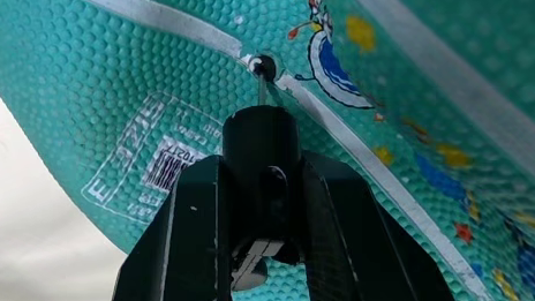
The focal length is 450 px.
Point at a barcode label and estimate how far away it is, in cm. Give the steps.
Pixel: (172, 157)
Endpoints: (161, 189), (184, 144)
Apparent span = sqrt((184 - 161)**2 + (189 - 144)**2) = 51 px
True span ~ 1.2 cm
Depth = focal length * true span / apparent span = 450 * 1.2 / 51 = 10.6 cm
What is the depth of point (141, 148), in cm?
10.8
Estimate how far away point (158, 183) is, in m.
0.110
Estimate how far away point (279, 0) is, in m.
0.102
